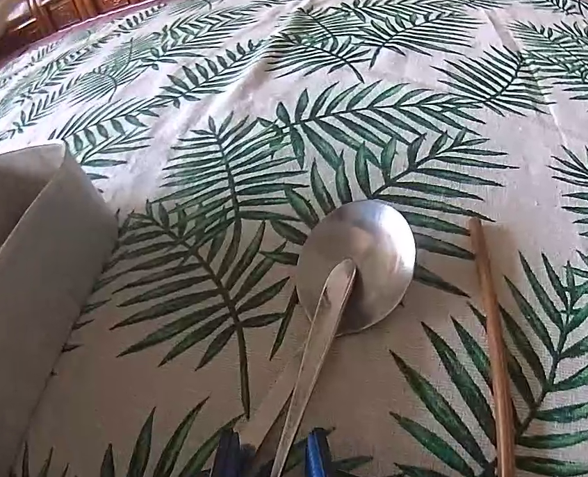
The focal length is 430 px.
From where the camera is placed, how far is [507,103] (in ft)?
0.739

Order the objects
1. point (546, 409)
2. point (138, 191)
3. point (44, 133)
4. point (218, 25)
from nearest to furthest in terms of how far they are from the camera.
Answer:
point (546, 409) → point (138, 191) → point (44, 133) → point (218, 25)

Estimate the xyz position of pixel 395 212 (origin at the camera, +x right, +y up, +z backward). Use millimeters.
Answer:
(36, 10, -152)

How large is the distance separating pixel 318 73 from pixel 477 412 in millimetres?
231

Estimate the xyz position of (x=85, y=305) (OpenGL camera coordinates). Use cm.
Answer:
(-9.5, -2.7, -17.8)

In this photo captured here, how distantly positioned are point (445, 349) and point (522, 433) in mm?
39

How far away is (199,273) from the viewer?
0.576ft

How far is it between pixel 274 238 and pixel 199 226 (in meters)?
0.039

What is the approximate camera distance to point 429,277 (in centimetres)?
15.4

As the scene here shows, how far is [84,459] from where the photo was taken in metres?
0.128

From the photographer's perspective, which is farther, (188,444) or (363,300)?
(363,300)

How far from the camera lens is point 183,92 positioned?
299mm

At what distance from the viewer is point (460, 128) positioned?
213 millimetres

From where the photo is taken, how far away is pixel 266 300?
0.160 m

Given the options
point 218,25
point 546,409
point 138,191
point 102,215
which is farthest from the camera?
point 218,25

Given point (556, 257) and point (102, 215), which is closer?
point (556, 257)

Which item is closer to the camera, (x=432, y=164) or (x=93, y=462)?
(x=93, y=462)

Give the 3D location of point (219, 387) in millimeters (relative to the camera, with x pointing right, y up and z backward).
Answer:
(-25, -51, -139)

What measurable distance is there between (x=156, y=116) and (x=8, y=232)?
0.124 metres

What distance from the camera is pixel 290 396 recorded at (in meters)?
0.132

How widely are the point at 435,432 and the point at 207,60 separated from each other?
0.321 m

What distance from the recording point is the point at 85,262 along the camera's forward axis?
0.177 metres

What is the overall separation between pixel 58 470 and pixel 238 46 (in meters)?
0.334
